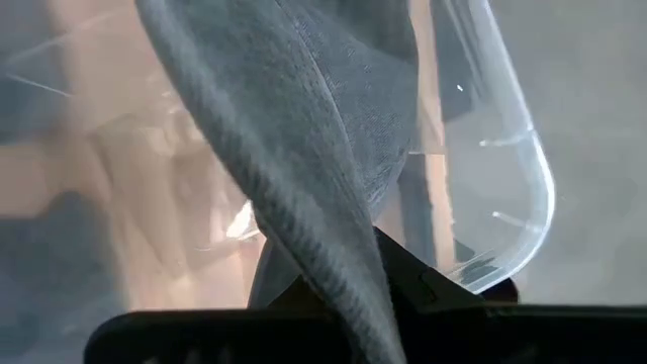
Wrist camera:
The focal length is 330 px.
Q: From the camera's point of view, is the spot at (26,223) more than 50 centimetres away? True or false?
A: False.
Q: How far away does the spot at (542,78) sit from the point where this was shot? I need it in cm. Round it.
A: 29 centimetres.
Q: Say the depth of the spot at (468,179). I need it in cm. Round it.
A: 28 centimetres.
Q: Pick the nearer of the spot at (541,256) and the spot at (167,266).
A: The spot at (167,266).
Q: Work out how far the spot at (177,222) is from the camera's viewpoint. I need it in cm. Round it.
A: 26 centimetres.
